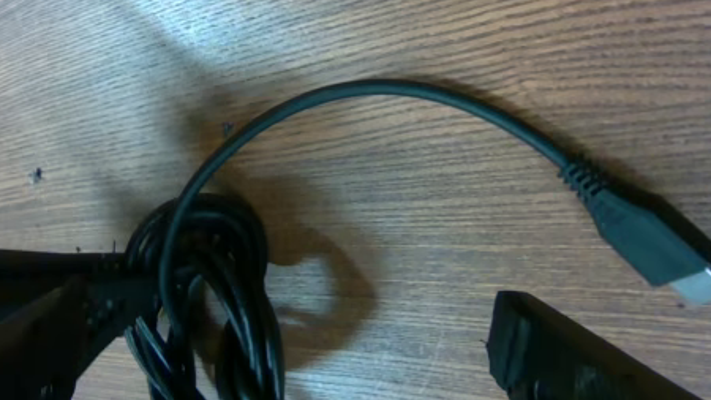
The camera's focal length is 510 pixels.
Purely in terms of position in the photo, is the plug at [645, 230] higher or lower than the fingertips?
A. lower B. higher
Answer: B. higher
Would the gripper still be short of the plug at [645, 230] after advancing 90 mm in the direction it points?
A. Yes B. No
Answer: B. No
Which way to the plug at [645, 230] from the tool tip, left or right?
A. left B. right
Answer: B. right
